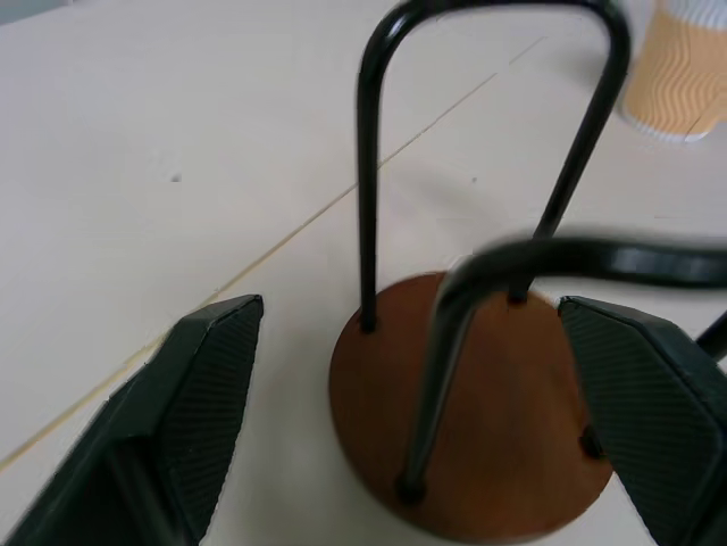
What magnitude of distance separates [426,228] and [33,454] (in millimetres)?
189

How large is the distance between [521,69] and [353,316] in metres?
0.26

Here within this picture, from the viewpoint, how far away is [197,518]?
2.67 inches

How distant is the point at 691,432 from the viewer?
0.201 ft

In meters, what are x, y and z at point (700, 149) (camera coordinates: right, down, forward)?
(0.207, -0.078, 0.271)

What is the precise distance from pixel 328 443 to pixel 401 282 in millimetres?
75

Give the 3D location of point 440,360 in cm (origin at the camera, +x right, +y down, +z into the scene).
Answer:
(1.4, 1.5, 8.1)

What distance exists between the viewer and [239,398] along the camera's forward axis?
0.283 feet

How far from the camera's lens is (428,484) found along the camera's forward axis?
0.468 ft

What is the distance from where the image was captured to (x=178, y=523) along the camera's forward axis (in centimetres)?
6.4

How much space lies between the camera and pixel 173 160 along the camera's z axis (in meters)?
0.27

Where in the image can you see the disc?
(477, 420)

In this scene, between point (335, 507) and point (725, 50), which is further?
point (725, 50)

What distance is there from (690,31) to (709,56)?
0.68 inches

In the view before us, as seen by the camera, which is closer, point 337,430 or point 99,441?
point 99,441

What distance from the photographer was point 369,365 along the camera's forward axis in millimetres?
170

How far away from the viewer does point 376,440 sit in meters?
0.15

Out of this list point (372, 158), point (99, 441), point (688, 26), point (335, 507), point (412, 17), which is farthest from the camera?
point (688, 26)
